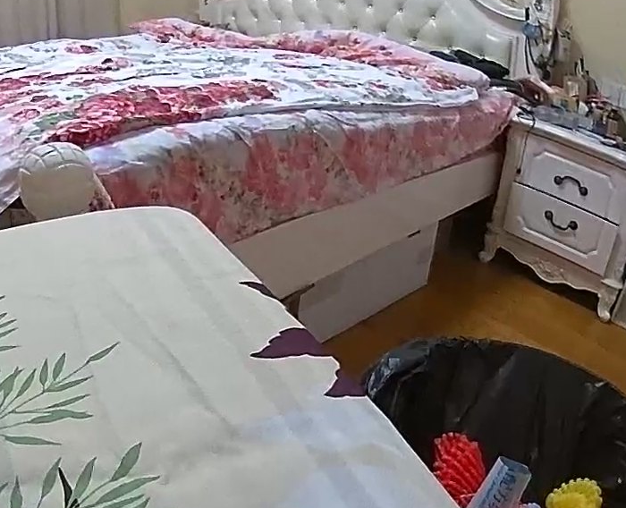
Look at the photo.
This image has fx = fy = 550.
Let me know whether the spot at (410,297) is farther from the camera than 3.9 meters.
no
